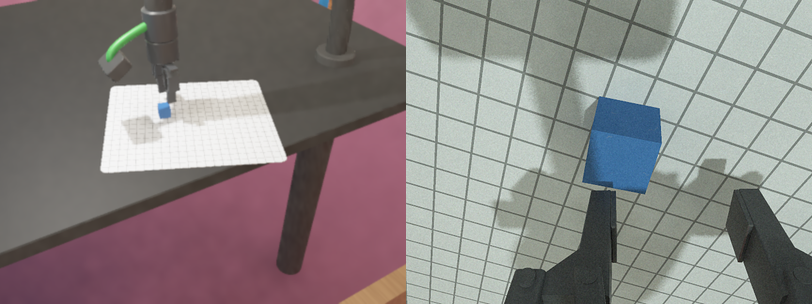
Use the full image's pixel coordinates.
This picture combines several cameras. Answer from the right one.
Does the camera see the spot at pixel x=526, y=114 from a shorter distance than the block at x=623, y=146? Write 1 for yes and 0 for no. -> 0
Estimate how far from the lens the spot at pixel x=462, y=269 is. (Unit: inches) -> Roughly 7.8 in.
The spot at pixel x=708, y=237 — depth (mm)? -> Maybe 166 mm.
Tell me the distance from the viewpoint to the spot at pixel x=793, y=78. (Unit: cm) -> Estimated at 11.7 cm.
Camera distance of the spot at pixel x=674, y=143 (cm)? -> Roughly 13.6 cm from the viewpoint.
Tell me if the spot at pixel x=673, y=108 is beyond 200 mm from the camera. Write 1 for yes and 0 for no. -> 0
